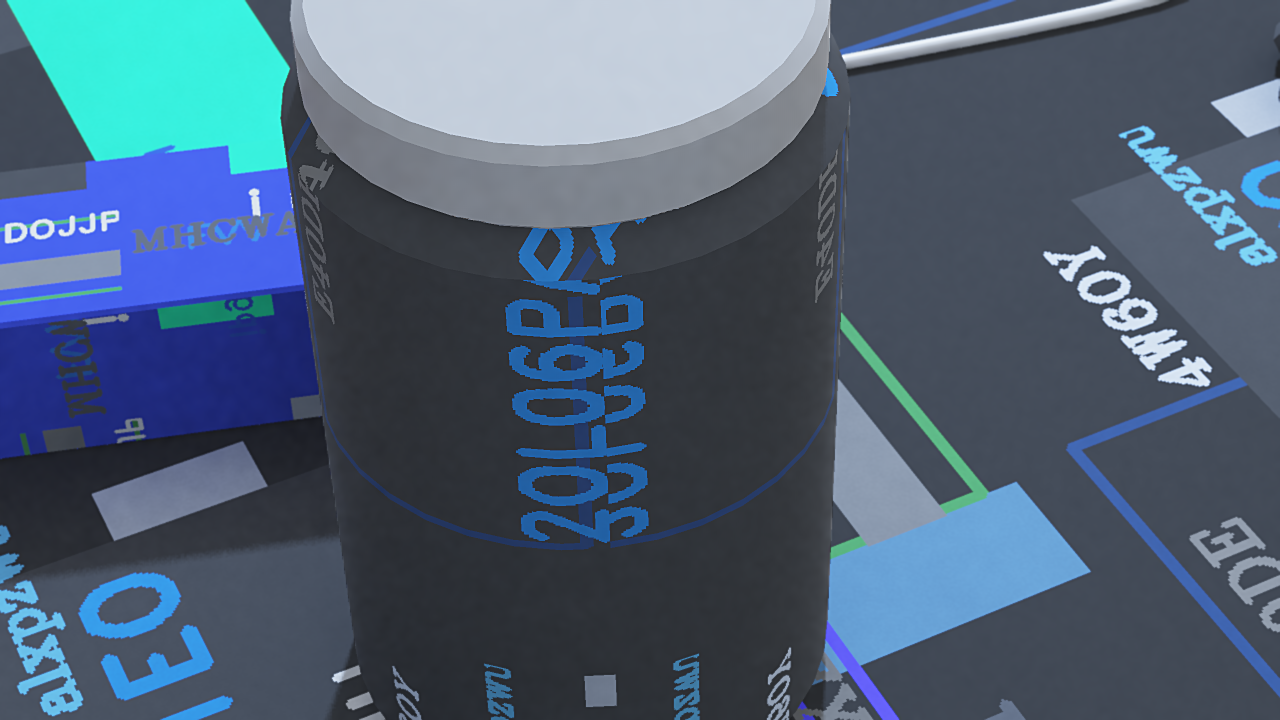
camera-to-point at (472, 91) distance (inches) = 15
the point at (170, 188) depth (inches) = 21
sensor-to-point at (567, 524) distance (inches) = 16
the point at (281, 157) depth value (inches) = 21
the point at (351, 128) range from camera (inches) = 15
